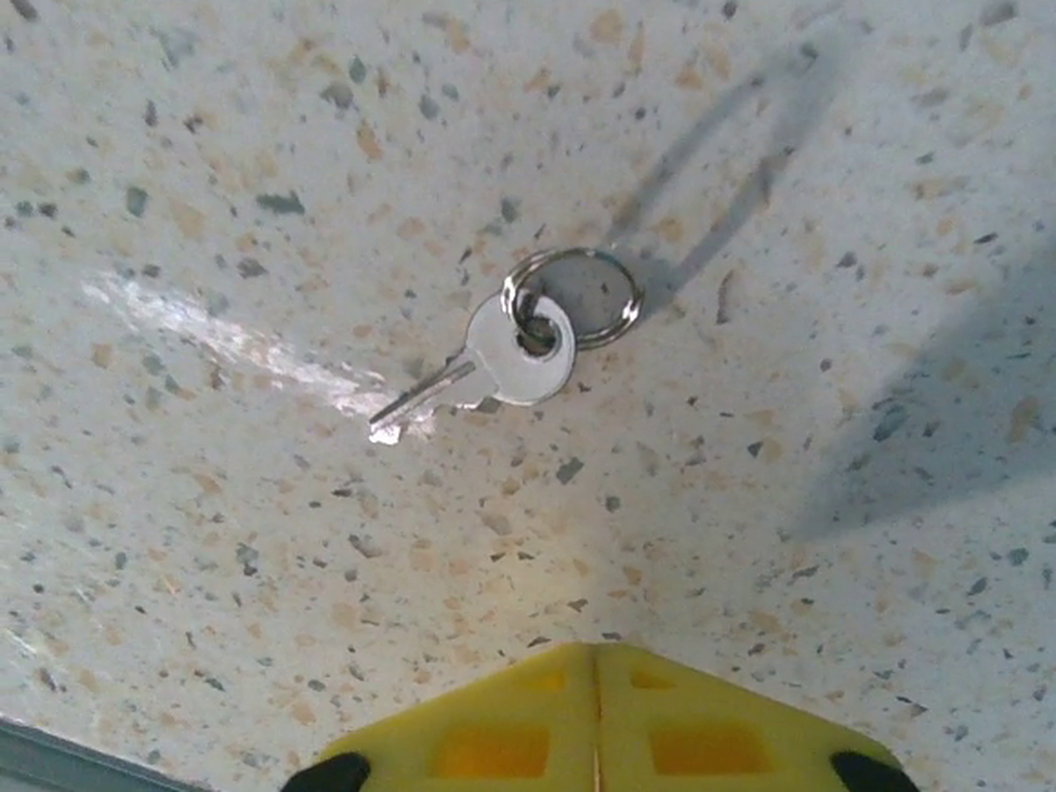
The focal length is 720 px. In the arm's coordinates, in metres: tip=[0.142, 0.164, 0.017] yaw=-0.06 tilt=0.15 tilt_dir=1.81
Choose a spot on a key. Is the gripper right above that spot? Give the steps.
Key: pixel (492, 361)
Where the gripper would land: (598, 628)
Error right in the image ≈ -0.013 m
Error up in the image ≈ 0.040 m
Image right, in the arm's axes = (cos(yaw), sin(yaw)) = (cos(-0.06), sin(-0.06)) = (0.998, -0.060)
Image up, in the arm's axes = (-sin(yaw), cos(yaw)) = (0.060, 0.998)
Move = error right * image right + error up * image up = -0.013 * (0.998, -0.060) + 0.040 * (0.060, 0.998) = (-0.011, 0.041) m
New position = tip + move = (0.142, 0.164) + (-0.011, 0.041) = (0.131, 0.205) m
Distance to move = sqrt((-0.011)^2 + 0.041^2) = 0.042 m
Lined up (within 0.02 m)? 0.042 >= 0.02, so no
